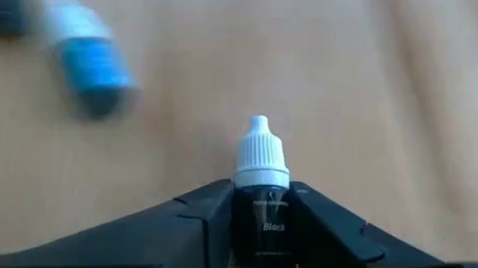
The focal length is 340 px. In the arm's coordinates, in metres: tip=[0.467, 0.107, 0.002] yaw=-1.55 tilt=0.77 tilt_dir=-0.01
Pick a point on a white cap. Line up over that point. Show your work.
White cap: pixel (261, 170)
Spot straight below the gripper: (264, 195)
Gap right in the picture ≈ -0.003 m
Gap up in the picture ≈ 0.003 m
Picture right, in the arm's axes = (cos(yaw), sin(yaw)) = (cos(-1.55), sin(-1.55)) = (0.021, -1.000)
Picture up, in the arm's axes = (-sin(yaw), cos(yaw)) = (1.000, 0.021)
Move = gap right × picture right + gap up × picture up = -0.003 × (0.021, -1.000) + 0.003 × (1.000, 0.021) = (0.003, 0.003) m
Goal = tip + move = (0.467, 0.107) + (0.003, 0.003) = (0.470, 0.110) m
Distance to move = √(0.003² + 0.003²) = 0.004 m
Lined up to begin with (within 0.02 m)? 0.004 < 0.02, so yes
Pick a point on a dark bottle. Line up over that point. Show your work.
Dark bottle: pixel (261, 225)
Spot straight below the gripper: (264, 195)
Gap right in the picture ≈ -0.003 m
Gap up in the picture ≈ -0.012 m
Picture right, in the arm's axes = (cos(yaw), sin(yaw)) = (cos(-1.55), sin(-1.55)) = (0.021, -1.000)
Picture up, in the arm's axes = (-sin(yaw), cos(yaw)) = (1.000, 0.021)
Move = gap right × picture right + gap up × picture up = -0.003 × (0.021, -1.000) + (-0.012) × (1.000, 0.021) = (-0.012, 0.003) m
Goal = tip + move = (0.467, 0.107) + (-0.012, 0.003) = (0.455, 0.110) m
Distance to move = √((-0.012)² + 0.003²) = 0.012 m
Lined up to begin with (within 0.02 m)? 0.012 < 0.02, so yes
